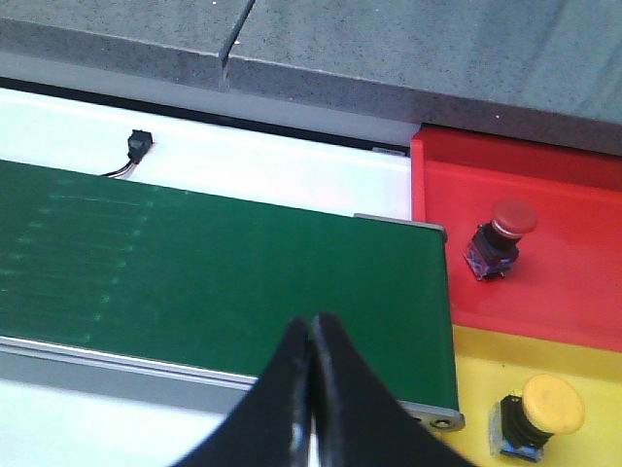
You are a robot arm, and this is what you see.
Answer false or true: in the wrist camera view, the gripper is to the left of the yellow cap located at (554, 408).
true
Moving the yellow cap located at (554, 408) the greatest distance sideways to touch a side border, which border, right or left, would it touch?
left
Would the red-capped button located at (515, 216) be on the left or right hand side of a person facing the camera head-on?
left
